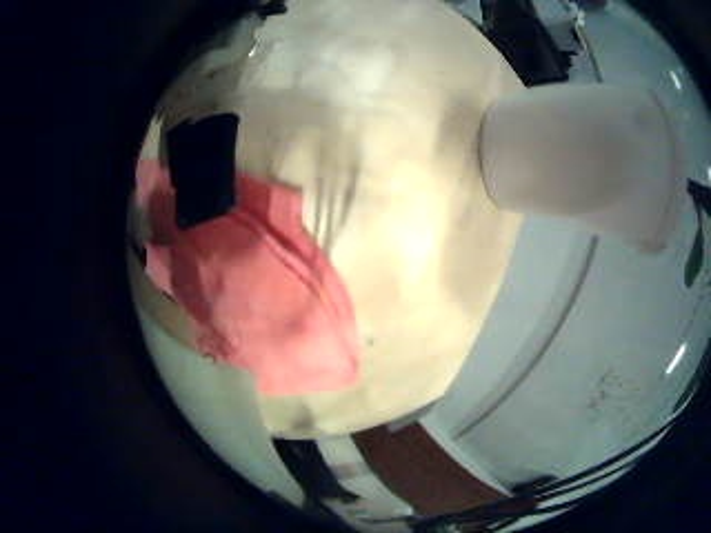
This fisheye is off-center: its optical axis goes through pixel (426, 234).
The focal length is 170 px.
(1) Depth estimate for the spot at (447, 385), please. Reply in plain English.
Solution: The distance from the camera to the spot at (447, 385) is 36.8cm.
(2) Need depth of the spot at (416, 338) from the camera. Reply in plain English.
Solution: The distance between the lens and the spot at (416, 338) is 20.8cm.
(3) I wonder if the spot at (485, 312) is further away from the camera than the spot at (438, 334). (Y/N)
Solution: Y
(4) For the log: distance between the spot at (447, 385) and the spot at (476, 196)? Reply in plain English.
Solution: The vector from the spot at (447, 385) to the spot at (476, 196) has a length of 50.6cm.
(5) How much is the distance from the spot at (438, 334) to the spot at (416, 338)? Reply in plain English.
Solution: In the real scene, the spot at (438, 334) and the spot at (416, 338) are separated by 4.5cm, point to point.
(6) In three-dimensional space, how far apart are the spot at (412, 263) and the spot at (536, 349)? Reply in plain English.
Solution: Taking depth into account, the spot at (412, 263) and the spot at (536, 349) are 82.5cm apart.
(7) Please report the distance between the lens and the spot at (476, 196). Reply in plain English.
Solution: In camera coordinates, the spot at (476, 196) has a depth of 19.5cm.
